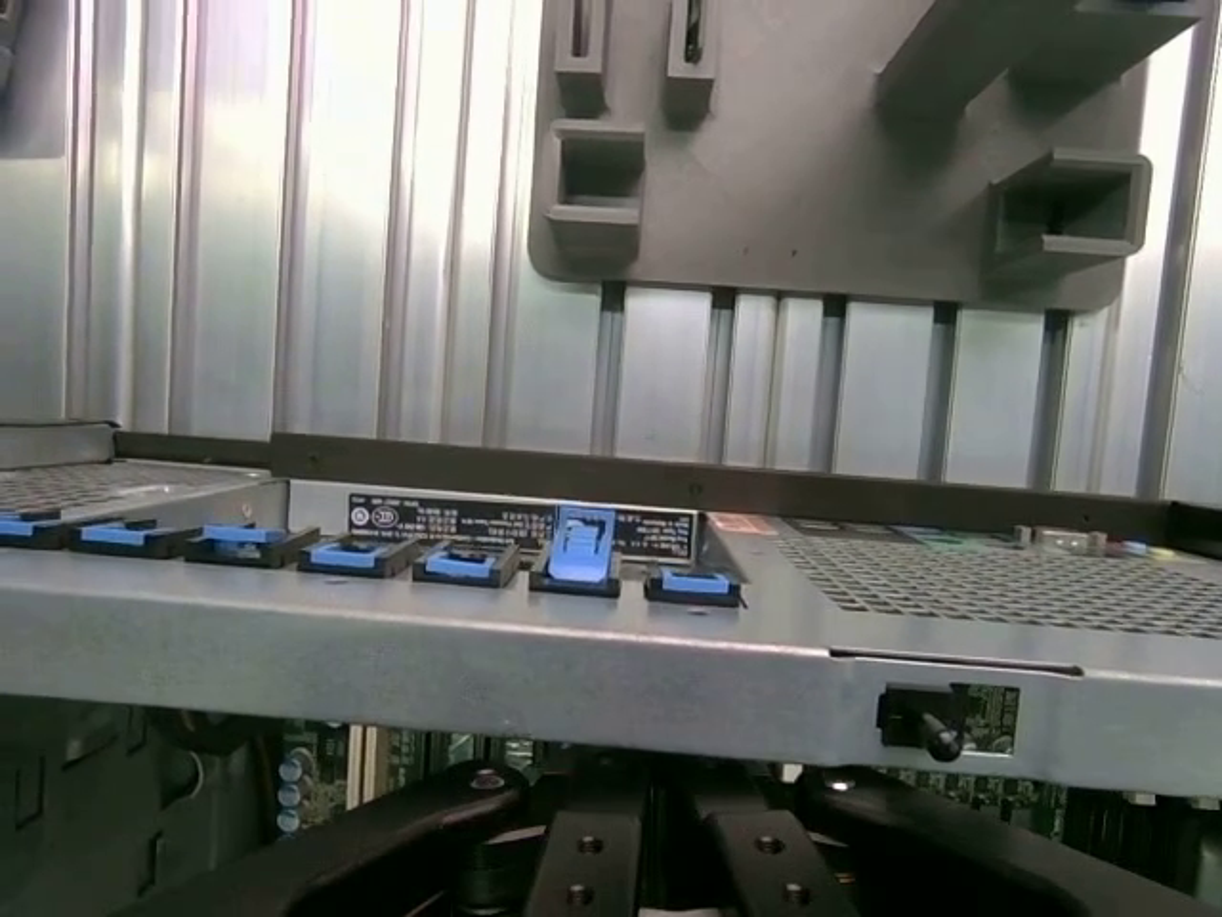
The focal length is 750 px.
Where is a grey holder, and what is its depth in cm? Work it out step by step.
Location: (1066, 214)
Endpoints: (991, 215), (1143, 225)
Apparent size = √((1143 − 991)² + (225 − 215)²) = 152 px
Physical size ≈ 4.7 cm
Depth = focal length × physical size / apparent size = 750 × 4.7 / 152 = 23.2 cm
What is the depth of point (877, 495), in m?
0.256
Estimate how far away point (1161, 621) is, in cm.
14.2
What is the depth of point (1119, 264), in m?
0.262
